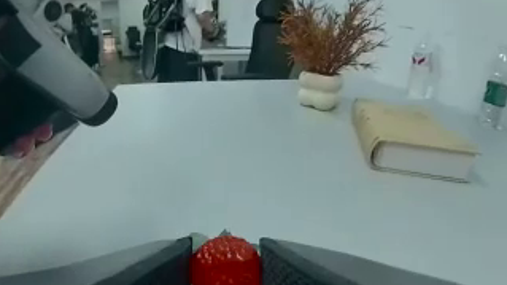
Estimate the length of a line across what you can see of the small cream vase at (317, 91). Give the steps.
True span: about 9.1 cm
Endpoints: (299, 89), (339, 94)
Span in pixels = sqrt((339 - 299)^2 + (94 - 89)^2) = 40 px
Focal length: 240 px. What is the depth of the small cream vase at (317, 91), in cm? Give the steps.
Depth = focal length * true span / span in pixels = 240 * 9.1 / 40 = 54.6 cm
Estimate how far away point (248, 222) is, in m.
0.216
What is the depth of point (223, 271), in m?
0.095
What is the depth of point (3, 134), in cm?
12.0
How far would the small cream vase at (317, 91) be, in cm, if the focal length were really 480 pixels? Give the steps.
Depth = focal length * true span / span in pixels = 480 * 9.1 / 40 = 109.2 cm
